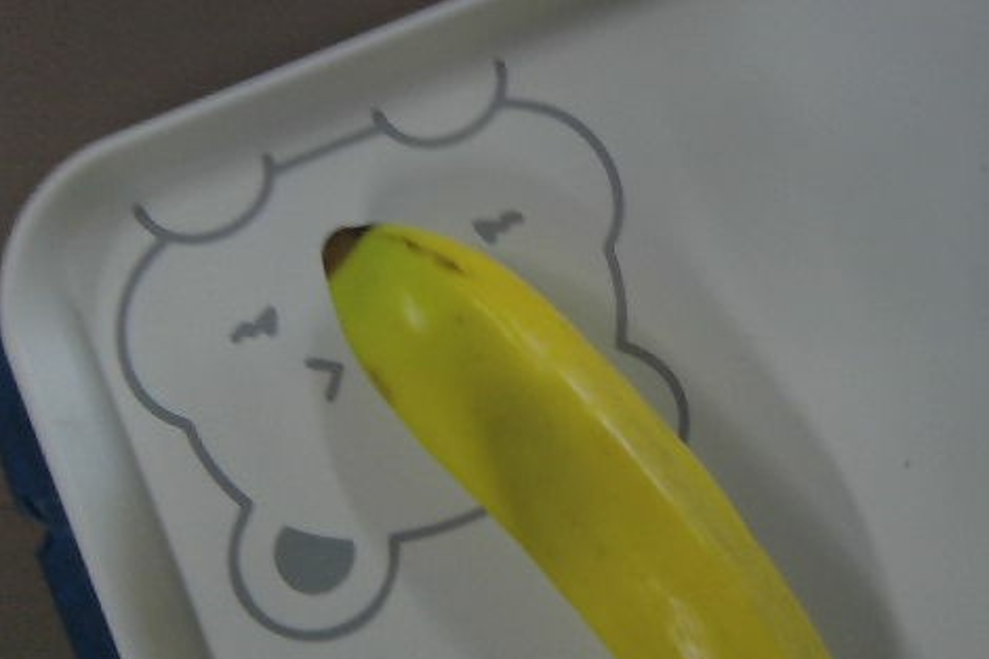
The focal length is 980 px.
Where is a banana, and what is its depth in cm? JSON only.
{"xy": [482, 367], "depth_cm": 16.7}
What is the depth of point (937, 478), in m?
0.203
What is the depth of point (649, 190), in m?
0.205
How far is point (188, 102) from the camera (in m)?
0.202
